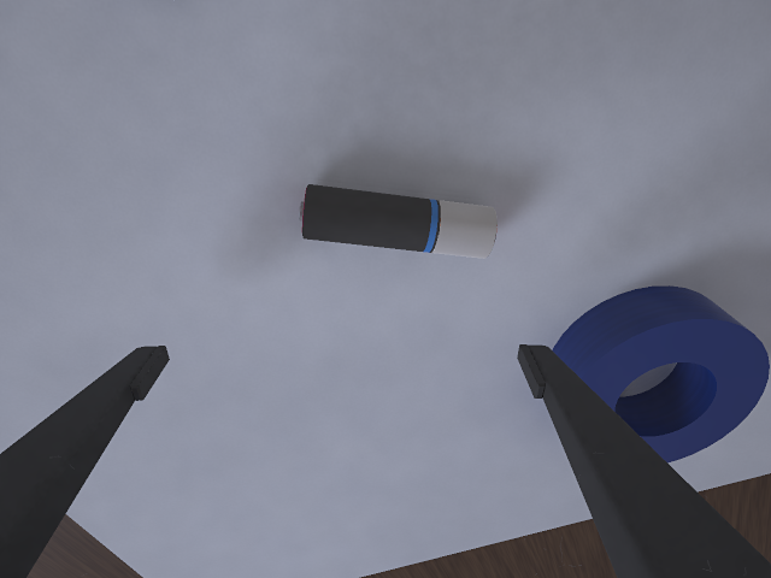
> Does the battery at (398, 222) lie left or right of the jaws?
Right.
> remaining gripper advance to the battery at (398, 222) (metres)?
Approx. 0.008 m.
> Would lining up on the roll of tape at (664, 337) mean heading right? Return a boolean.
True
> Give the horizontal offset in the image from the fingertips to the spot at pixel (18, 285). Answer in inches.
3.8 in to the left.
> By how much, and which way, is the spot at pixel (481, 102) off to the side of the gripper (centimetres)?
3.6 cm to the right.
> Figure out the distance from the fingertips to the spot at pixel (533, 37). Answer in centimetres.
Approx. 9.1 cm.
